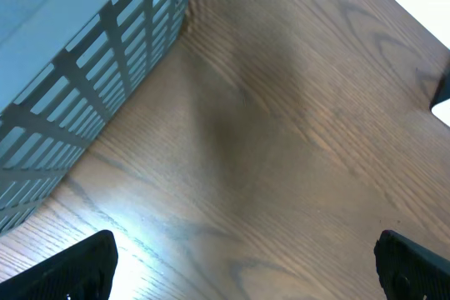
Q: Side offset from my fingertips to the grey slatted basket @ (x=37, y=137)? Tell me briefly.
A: 14.2 cm left, approximately.
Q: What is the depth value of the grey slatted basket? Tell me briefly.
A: That's 18.5 cm.
